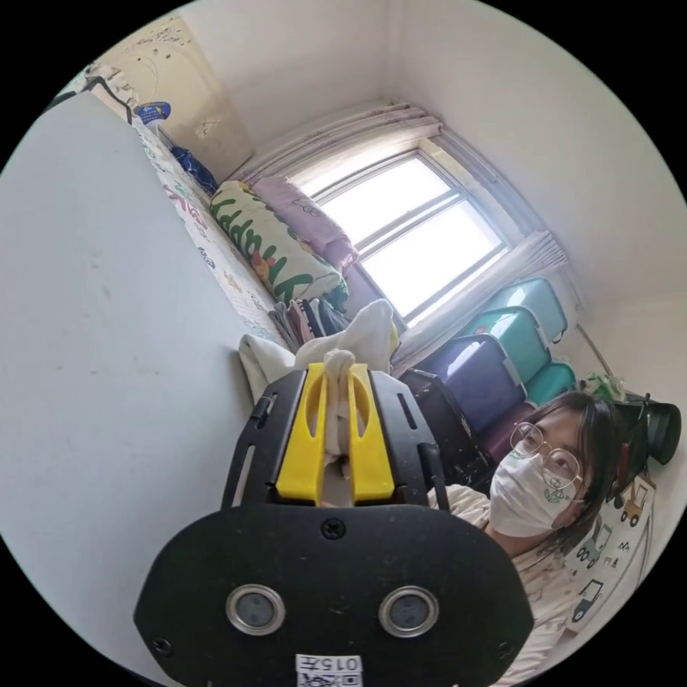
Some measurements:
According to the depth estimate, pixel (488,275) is 5.6 ft from the camera.
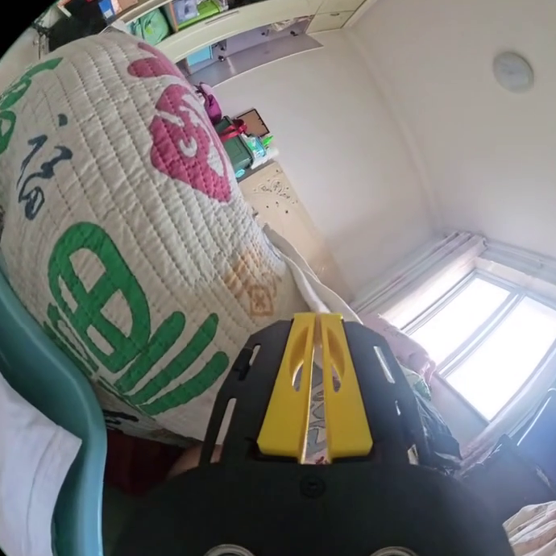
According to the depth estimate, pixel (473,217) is 8.3 ft from the camera.
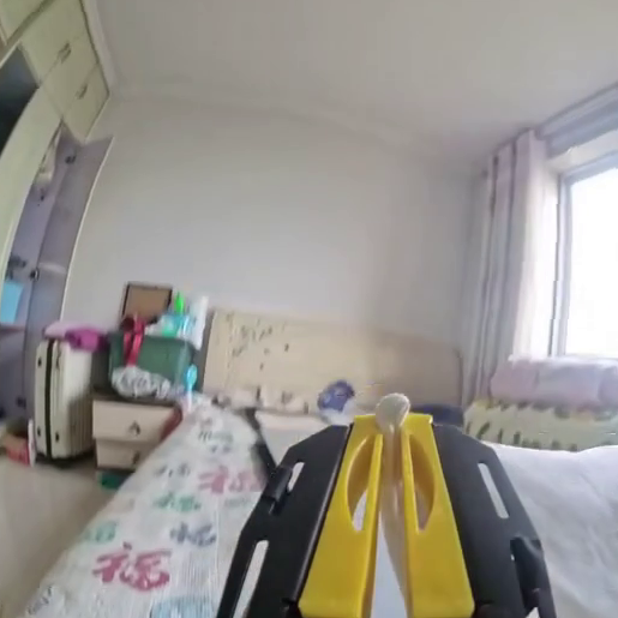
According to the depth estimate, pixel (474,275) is 10.1 ft from the camera.
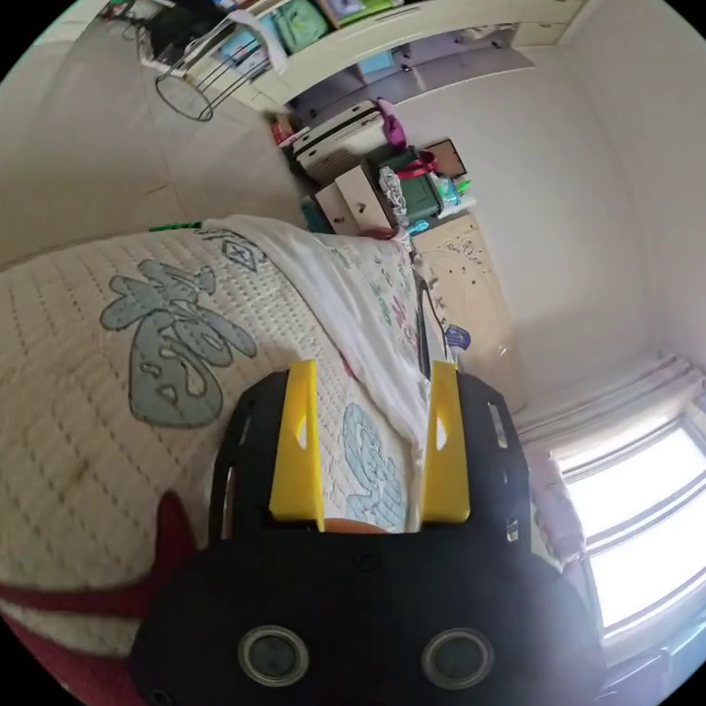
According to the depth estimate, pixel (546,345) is 8.1 ft from the camera.
